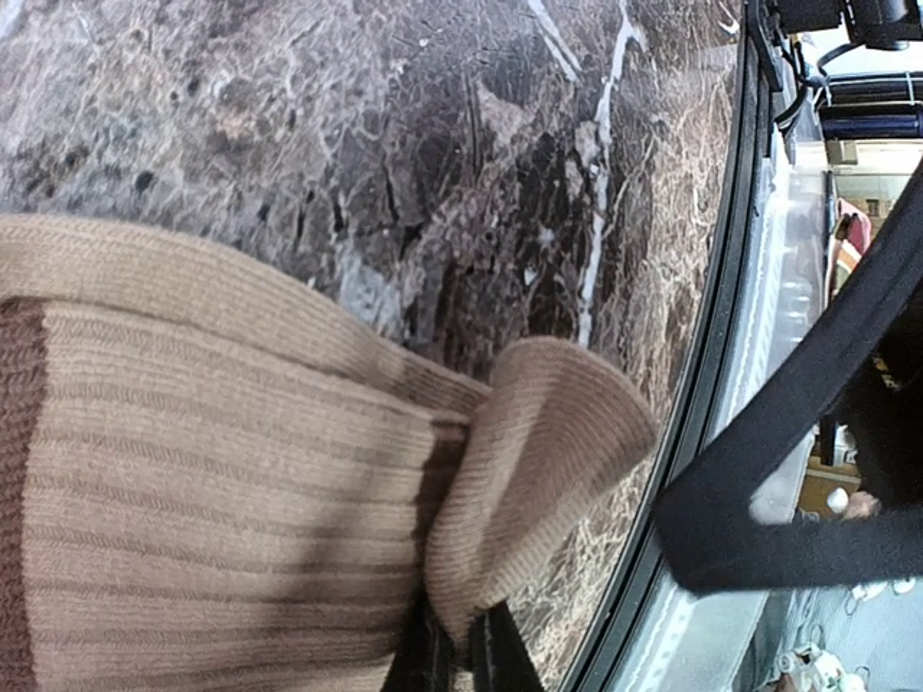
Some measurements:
is the tan sock near 218,492 on the gripper's right side
Format: JSON
=> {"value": false}
Where is the tan sock near 218,492 vertically relative to where my hand is pointing, in the wrist camera image, in inches? Format: JSON Positive means up.
=> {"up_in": 1.7}
